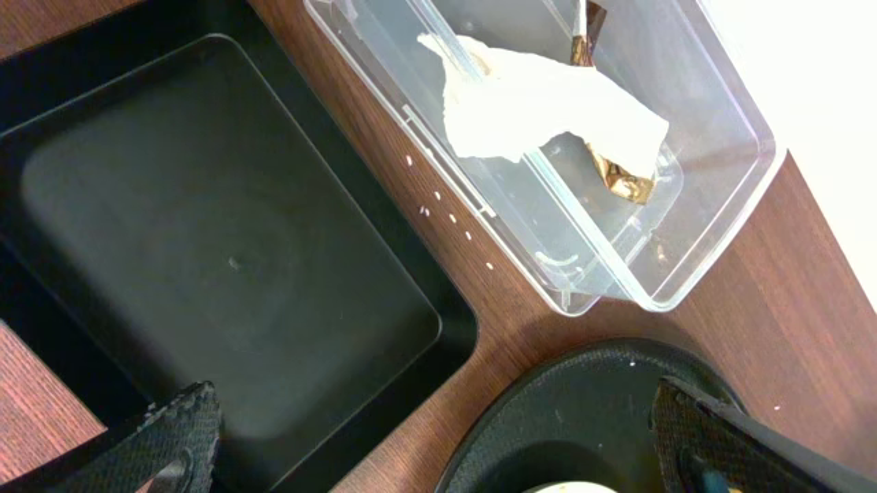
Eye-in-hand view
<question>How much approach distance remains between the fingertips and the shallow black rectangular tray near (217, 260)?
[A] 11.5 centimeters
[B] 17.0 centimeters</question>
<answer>B</answer>
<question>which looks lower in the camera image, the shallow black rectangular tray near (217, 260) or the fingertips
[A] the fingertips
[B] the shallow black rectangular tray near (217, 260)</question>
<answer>A</answer>
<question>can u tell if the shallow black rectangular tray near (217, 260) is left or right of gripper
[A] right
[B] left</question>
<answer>B</answer>
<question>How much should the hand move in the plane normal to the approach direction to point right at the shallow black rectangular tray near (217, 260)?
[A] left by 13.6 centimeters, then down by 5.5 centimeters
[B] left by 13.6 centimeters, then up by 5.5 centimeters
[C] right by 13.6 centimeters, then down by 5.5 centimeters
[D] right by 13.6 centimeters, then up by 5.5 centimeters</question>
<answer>A</answer>
